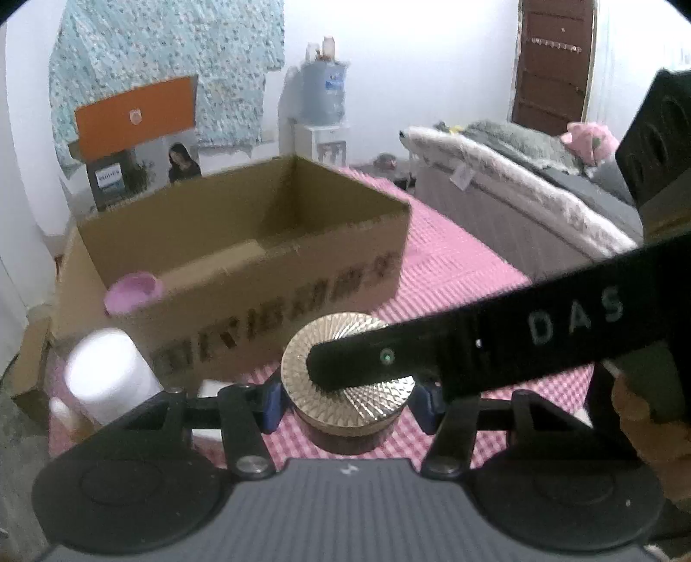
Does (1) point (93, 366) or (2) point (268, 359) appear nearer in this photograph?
(1) point (93, 366)

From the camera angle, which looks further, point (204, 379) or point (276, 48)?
point (276, 48)

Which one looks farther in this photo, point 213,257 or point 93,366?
point 213,257

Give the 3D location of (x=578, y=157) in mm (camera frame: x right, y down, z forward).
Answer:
(880, -532, 917)

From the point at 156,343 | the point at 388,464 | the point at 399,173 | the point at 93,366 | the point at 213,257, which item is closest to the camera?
the point at 388,464

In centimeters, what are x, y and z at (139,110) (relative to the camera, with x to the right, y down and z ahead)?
(-75.3, -67.2, 84.3)

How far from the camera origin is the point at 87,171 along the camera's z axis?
831 millimetres

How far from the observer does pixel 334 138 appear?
1823 millimetres

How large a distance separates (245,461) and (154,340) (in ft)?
0.587

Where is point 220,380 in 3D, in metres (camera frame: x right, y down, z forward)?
(-0.113, 0.074, 0.265)

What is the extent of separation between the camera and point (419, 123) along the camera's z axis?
2.273 m

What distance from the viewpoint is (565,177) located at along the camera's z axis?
713 millimetres

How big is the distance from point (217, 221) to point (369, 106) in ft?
6.683

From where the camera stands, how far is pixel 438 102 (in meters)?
2.221

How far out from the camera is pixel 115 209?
12.28 inches

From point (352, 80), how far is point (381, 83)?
0.791 ft

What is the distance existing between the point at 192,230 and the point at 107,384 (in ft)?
0.996

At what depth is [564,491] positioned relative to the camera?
0.146 ft

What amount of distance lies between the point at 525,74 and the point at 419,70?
138.5cm

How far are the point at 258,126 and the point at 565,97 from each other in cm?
271.1

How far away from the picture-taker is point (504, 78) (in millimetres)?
2369

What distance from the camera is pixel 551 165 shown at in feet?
2.593

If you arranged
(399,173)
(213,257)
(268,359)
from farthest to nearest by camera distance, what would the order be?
(399,173), (213,257), (268,359)
